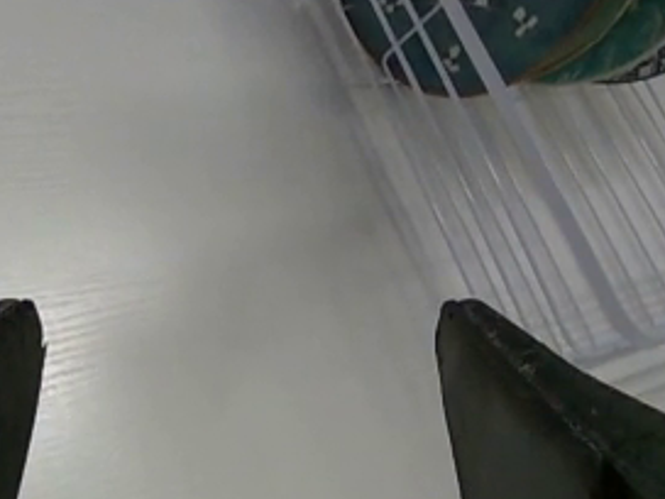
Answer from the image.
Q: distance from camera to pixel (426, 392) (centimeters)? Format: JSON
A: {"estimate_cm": 51.0}
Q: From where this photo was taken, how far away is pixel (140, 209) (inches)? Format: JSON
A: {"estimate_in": 18.4}
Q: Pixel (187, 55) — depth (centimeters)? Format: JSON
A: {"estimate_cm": 53.4}
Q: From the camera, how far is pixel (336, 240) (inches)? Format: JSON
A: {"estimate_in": 20.7}
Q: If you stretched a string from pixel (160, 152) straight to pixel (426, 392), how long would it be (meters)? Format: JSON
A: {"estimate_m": 0.188}
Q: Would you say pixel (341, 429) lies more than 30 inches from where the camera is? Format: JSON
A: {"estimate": false}
